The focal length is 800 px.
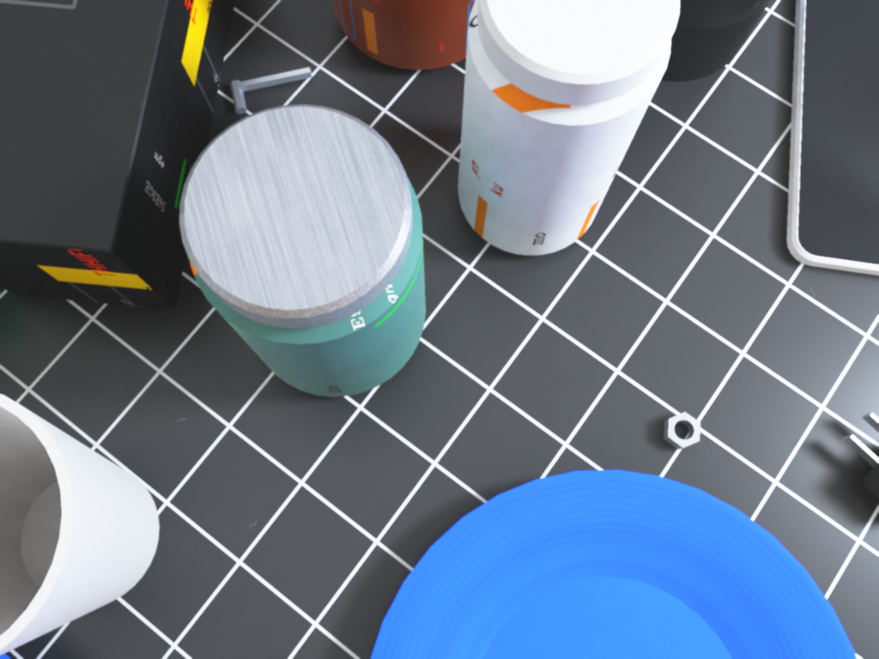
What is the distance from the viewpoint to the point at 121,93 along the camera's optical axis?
0.29 metres

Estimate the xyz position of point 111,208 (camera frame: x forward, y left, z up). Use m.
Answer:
(0.281, 0.116, 0.043)

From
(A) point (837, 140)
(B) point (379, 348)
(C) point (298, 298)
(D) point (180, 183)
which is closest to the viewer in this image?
(C) point (298, 298)

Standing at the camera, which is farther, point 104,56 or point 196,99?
point 196,99

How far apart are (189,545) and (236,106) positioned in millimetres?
195

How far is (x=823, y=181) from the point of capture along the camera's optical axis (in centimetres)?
35.4

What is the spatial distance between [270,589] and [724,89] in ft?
0.98

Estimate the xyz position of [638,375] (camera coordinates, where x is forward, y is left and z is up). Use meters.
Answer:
(0.338, -0.084, -0.019)

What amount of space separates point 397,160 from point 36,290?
18.6 cm

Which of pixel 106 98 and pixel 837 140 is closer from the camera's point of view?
pixel 106 98

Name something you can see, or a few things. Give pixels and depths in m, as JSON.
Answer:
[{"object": "nut", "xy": [691, 426], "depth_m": 0.328}]

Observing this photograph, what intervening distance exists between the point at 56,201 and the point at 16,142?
0.095 feet

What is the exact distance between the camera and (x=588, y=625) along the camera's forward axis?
308mm

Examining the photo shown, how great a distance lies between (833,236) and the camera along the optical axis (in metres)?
0.35

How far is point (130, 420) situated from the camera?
0.33 meters

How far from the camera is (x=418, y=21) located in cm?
33.6

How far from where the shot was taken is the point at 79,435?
330 millimetres

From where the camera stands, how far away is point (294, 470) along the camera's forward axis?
32.7cm
